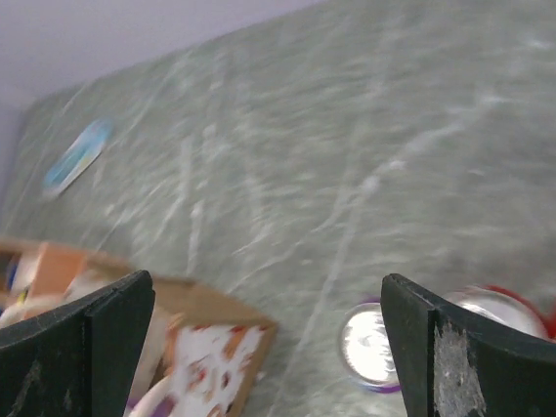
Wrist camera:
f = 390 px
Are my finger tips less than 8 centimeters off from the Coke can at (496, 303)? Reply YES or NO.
NO
